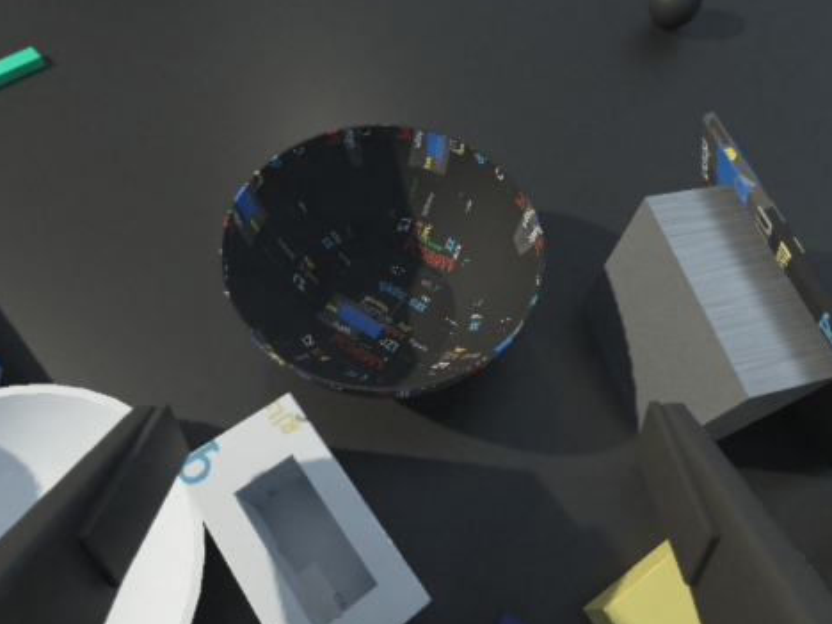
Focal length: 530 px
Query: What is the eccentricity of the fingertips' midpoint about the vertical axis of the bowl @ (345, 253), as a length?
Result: around 7.9 centimeters
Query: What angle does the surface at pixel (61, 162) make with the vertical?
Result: around 90°
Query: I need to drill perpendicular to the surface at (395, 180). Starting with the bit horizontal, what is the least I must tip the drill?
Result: around 29°
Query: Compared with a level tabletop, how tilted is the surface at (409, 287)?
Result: around 0°
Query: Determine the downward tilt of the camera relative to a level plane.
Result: around 61°
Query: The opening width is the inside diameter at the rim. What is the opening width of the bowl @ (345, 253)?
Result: around 11.2 centimeters
